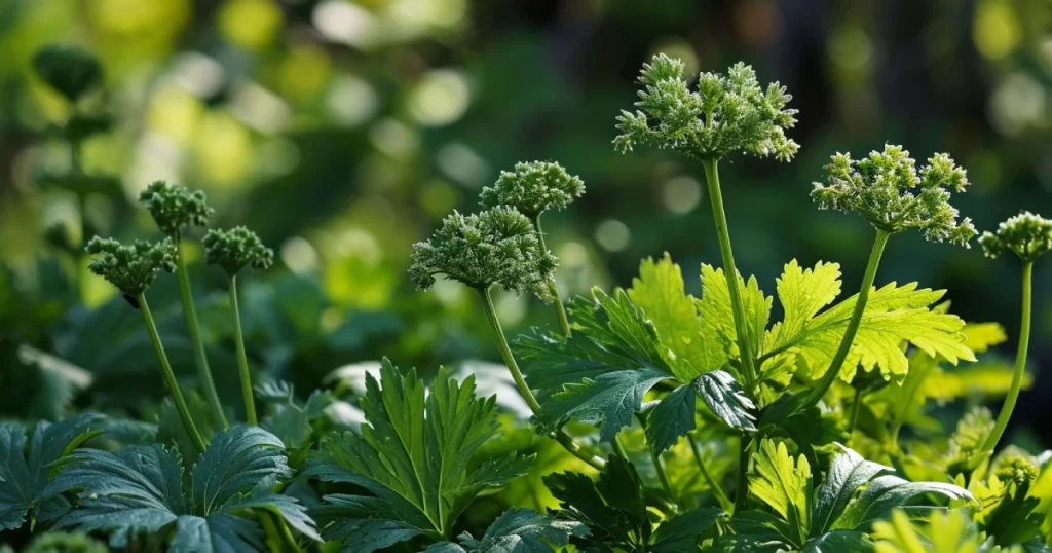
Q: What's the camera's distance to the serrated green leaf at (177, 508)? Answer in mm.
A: It's roughly 458mm from the lens.
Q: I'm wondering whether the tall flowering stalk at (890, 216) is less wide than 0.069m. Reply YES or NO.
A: YES
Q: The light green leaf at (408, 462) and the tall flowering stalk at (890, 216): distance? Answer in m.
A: Just about 0.163m.
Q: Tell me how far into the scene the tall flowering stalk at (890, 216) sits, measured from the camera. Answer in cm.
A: 46.1cm.
